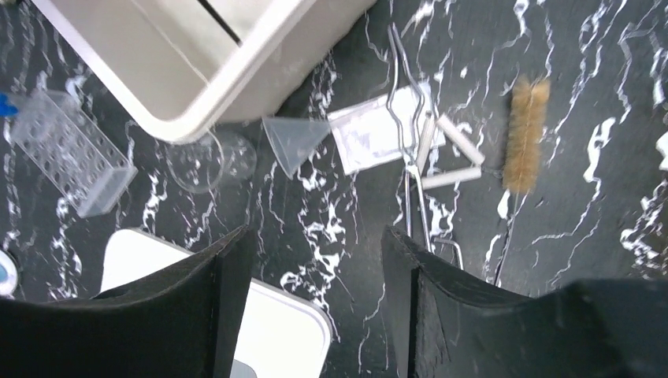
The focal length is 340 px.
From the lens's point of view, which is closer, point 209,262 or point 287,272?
point 209,262

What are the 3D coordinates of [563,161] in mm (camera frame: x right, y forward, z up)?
(194, 287, 26)

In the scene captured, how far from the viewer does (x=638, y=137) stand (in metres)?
0.271

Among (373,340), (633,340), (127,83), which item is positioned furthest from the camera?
(373,340)

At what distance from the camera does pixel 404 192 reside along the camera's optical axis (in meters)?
0.321

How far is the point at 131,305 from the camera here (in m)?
0.061

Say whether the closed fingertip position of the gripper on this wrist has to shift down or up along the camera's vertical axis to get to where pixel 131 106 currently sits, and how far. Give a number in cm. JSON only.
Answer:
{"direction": "up", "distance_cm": 7.3}

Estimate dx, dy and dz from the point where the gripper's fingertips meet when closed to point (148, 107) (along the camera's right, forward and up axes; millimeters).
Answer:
(-112, 70, 72)

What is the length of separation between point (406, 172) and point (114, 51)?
0.822 feet

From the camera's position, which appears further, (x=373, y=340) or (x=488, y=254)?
(x=373, y=340)

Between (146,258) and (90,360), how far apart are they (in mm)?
395

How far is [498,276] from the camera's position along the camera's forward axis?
31.2 centimetres

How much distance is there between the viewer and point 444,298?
0.069m

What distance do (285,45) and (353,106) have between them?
4.14 inches

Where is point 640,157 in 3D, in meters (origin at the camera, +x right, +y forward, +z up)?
(0.247, 0.272, 0.029)

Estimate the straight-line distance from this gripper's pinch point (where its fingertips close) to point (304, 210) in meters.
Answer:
0.205

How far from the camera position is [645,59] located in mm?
264

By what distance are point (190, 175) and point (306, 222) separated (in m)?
0.146

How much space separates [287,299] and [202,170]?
16.8cm

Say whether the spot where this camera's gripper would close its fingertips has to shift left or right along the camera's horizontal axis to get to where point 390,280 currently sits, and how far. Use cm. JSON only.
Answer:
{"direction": "right", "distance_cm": 2.8}

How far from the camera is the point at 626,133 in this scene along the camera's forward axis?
273 mm

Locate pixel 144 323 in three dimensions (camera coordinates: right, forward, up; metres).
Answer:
(-0.035, 0.062, -0.024)

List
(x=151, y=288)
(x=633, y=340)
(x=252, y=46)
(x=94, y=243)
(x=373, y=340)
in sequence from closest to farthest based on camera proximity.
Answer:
(x=633, y=340) → (x=151, y=288) → (x=252, y=46) → (x=373, y=340) → (x=94, y=243)

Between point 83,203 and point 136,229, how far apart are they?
2.42 inches

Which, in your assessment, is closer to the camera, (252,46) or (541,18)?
(252,46)

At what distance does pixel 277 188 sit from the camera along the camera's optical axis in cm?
35.7

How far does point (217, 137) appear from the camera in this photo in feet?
1.200
